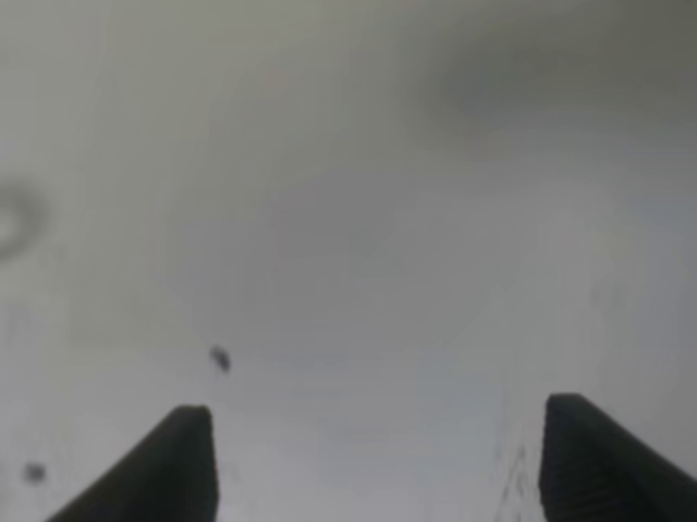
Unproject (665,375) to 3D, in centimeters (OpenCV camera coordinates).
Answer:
(13.6, 4.9, 28.9)

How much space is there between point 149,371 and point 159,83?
0.406 feet

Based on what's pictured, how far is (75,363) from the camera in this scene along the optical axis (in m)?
0.293

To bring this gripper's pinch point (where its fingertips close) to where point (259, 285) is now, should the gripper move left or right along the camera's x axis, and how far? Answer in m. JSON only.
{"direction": "left", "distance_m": 0.042}

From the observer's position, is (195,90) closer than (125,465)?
No

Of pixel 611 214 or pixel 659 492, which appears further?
pixel 611 214

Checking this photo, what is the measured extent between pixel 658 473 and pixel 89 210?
0.810 ft

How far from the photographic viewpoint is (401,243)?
28.7cm

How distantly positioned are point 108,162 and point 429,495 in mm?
200

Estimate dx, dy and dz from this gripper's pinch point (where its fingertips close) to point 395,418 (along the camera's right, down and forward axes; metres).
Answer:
(0.017, 0.039, 0.174)

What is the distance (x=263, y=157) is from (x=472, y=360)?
4.96 inches

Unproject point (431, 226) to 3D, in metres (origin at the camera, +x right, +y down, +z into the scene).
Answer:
(0.034, -0.015, 0.280)

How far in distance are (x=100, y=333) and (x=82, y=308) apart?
1.3cm

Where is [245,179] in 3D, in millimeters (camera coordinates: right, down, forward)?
(-44, -35, 279)

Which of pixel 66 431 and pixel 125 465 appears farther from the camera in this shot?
pixel 66 431

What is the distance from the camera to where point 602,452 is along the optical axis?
0.362ft

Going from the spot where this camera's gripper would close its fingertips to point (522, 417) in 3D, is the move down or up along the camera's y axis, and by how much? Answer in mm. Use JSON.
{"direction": "down", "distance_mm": 38}

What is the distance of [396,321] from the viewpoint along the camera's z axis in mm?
284

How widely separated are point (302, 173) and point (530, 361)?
0.415 ft

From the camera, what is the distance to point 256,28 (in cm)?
27.5

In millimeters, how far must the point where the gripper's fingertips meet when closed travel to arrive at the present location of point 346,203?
168

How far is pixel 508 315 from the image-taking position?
0.289 m

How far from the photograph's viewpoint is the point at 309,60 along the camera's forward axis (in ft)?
0.905

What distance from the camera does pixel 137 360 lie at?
293mm

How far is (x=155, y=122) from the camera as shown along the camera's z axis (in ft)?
0.909
